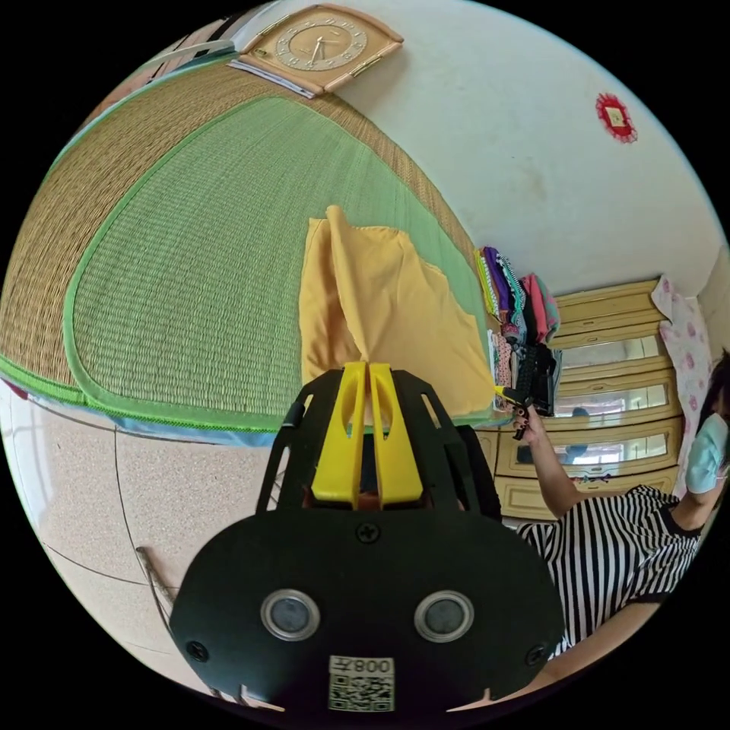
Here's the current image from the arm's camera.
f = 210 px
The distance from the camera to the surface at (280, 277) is 190 millimetres.
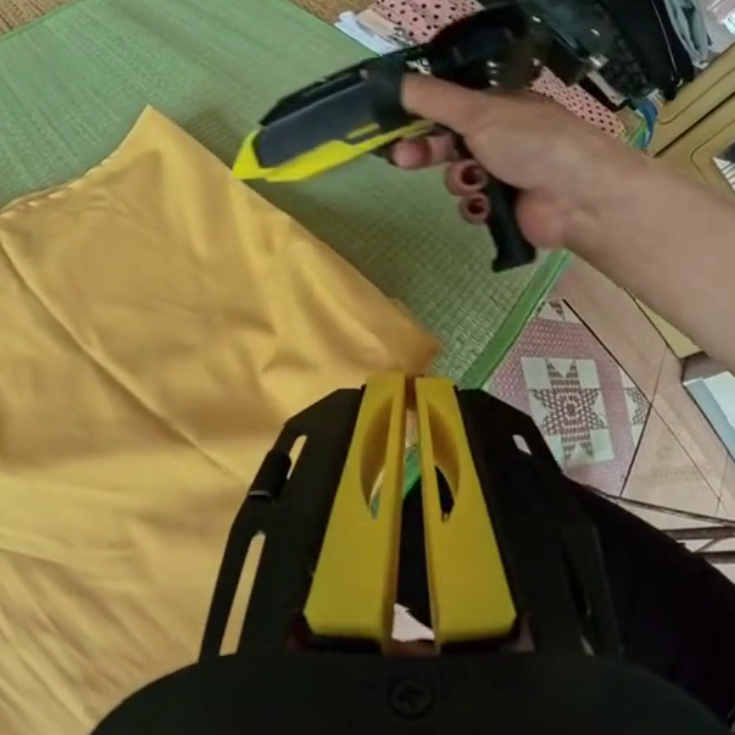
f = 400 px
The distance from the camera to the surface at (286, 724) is 41 millimetres.
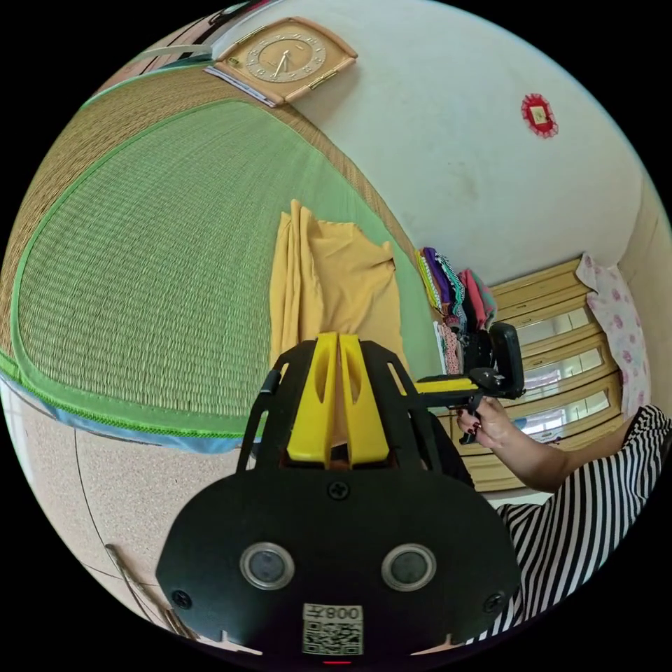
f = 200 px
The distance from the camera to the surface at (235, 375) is 130 millimetres.
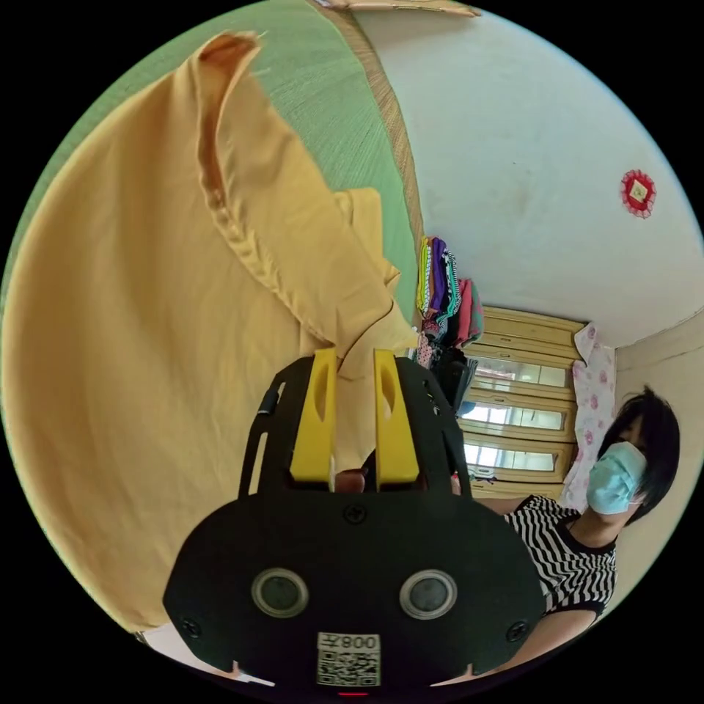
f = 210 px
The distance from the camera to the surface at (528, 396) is 1073 millimetres.
